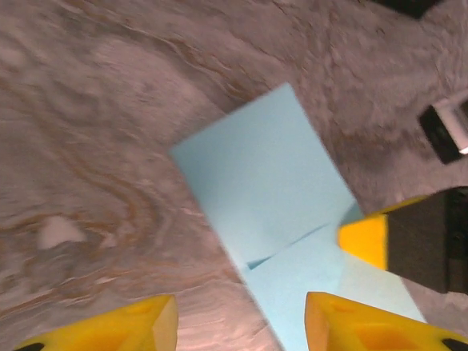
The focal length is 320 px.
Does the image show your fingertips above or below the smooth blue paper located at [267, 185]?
below
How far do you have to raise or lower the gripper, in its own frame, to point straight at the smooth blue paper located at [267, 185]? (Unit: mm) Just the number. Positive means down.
+21
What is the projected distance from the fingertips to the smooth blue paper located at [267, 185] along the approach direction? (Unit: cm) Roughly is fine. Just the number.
14
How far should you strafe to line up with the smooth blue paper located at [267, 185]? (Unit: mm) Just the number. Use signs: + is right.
+20
